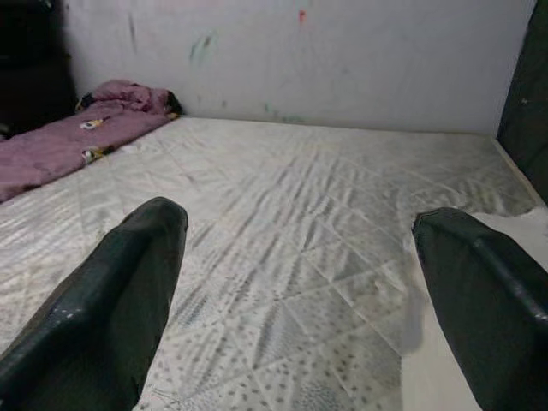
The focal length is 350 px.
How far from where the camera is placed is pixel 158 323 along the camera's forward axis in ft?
0.262

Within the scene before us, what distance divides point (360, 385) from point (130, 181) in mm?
808

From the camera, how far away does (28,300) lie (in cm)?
59.5

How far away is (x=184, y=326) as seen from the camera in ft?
1.744

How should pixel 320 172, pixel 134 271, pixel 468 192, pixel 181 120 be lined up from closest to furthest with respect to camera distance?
pixel 134 271 < pixel 468 192 < pixel 320 172 < pixel 181 120

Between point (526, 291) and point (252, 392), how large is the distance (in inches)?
17.52

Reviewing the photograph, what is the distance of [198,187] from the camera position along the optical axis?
933 mm

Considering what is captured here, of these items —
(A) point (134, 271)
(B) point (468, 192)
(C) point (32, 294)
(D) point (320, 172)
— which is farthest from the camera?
(D) point (320, 172)

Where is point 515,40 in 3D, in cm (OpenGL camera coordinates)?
(72.6, 48.5, -105.2)

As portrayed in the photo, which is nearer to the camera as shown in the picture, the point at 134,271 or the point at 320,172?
the point at 134,271

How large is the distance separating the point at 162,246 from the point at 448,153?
45.14 inches

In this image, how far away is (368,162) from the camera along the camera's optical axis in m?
1.040

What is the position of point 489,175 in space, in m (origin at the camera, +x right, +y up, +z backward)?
(0.577, 0.069, -0.933)

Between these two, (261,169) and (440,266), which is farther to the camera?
(261,169)

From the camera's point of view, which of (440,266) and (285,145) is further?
(285,145)

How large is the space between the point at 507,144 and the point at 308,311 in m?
0.895

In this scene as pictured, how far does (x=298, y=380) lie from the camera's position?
45.1 centimetres

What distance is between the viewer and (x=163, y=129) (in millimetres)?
1395

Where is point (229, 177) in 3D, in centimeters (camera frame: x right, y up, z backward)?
(-12.6, 6.7, -98.5)

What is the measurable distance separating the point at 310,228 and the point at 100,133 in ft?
3.163

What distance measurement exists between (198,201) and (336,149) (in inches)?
20.01

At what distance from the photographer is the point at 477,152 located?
1061 millimetres

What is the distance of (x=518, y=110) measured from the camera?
101.0 centimetres
